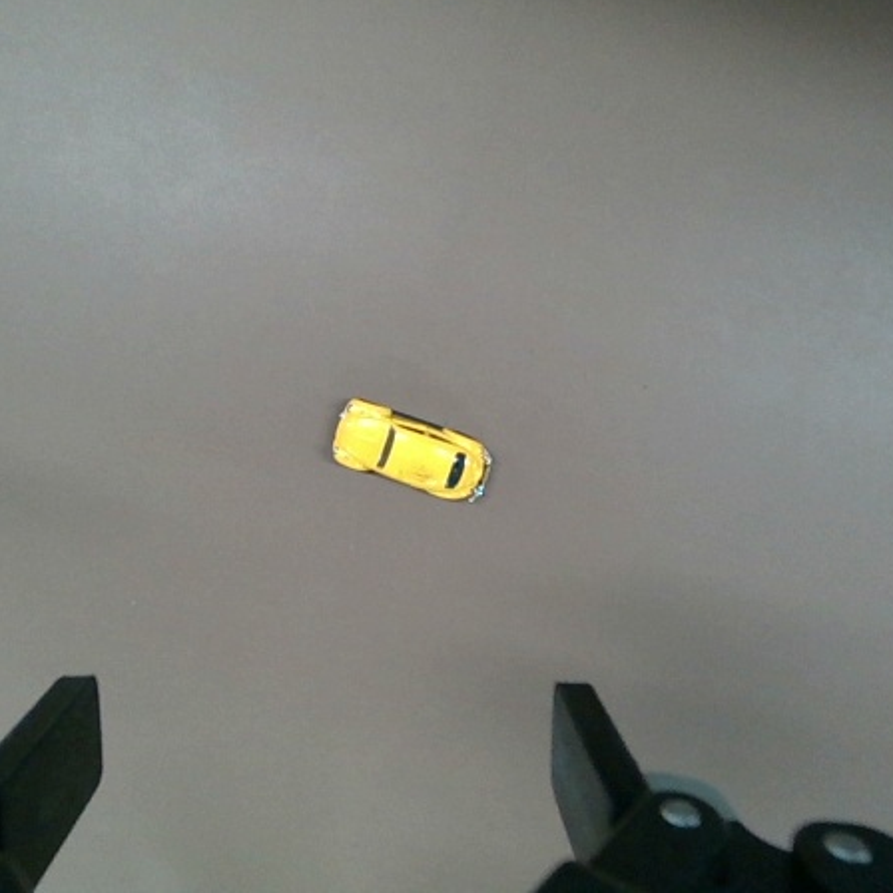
To bring the tool in line with the yellow beetle car, nudge it right.
Ignoring sideways offset, the yellow beetle car is ahead of the fingertips along the gripper's pointing direction by 353 mm.
